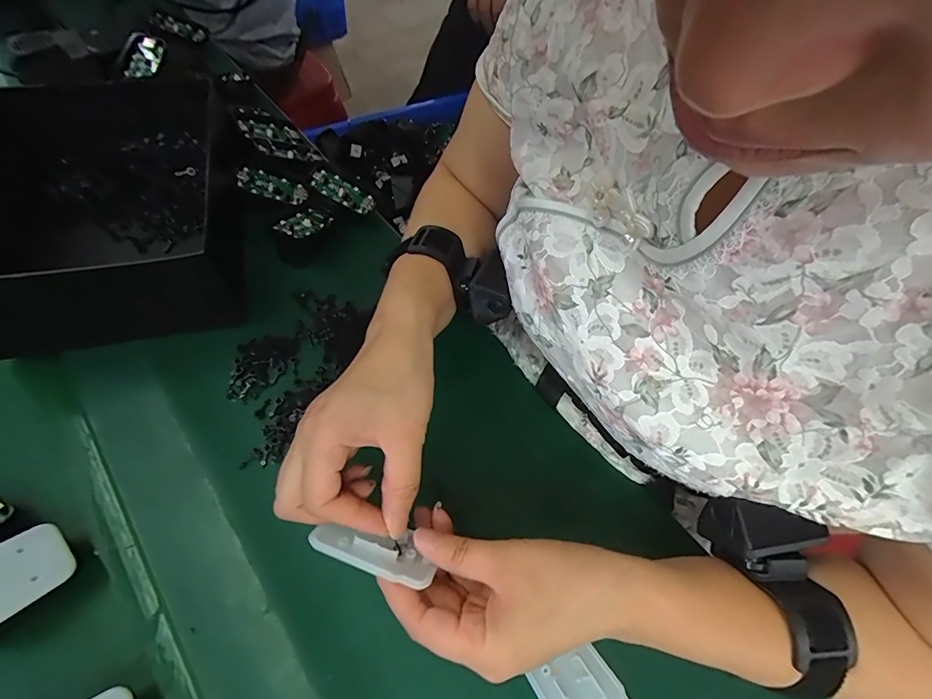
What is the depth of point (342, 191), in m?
0.455
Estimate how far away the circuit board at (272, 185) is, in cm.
45.0
